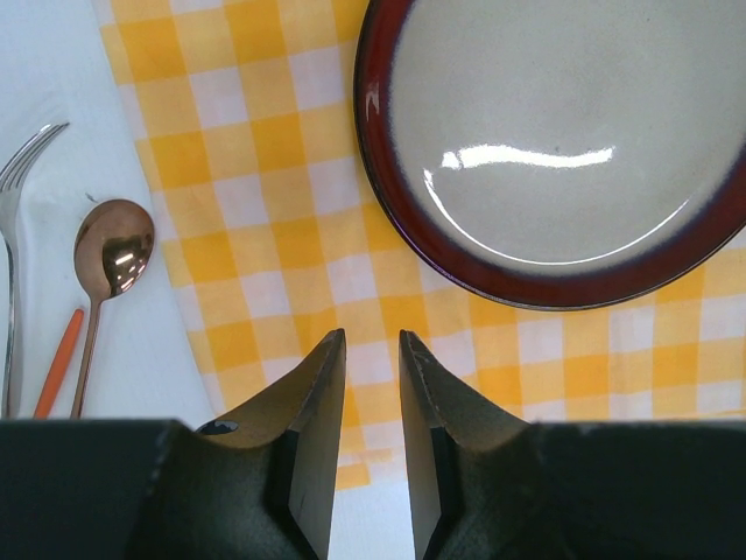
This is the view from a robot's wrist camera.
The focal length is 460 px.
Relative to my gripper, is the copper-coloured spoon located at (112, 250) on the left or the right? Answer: left
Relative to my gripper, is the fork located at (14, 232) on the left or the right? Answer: left
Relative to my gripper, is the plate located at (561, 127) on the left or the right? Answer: right
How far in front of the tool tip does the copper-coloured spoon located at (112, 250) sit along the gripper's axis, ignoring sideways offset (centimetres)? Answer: approximately 9.2 centimetres
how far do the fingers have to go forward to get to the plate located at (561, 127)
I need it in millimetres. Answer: approximately 116 millimetres
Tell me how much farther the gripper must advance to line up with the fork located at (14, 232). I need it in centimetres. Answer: approximately 10.3 centimetres
